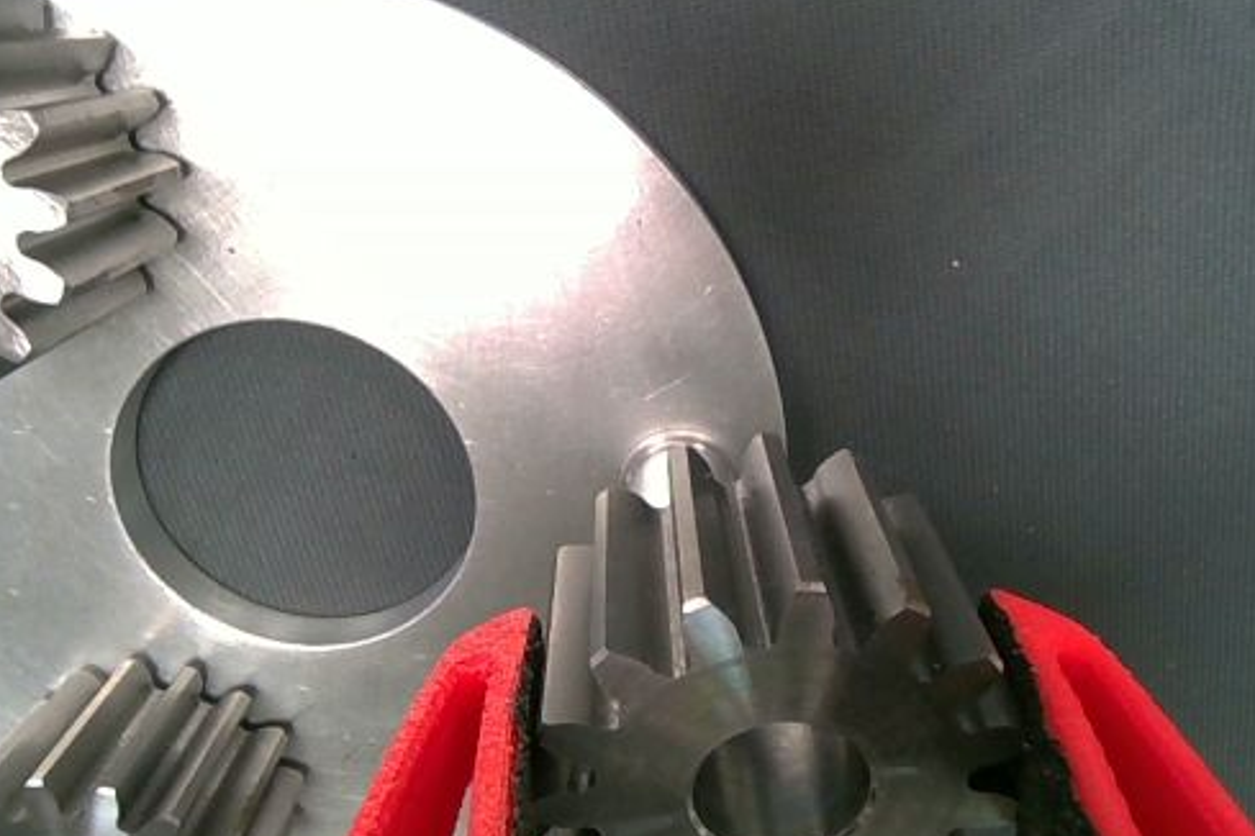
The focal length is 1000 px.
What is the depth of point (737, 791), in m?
0.090
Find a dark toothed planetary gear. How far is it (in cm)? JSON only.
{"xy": [776, 696], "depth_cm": 8.0}
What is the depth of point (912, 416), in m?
0.144
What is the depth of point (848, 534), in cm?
9.0
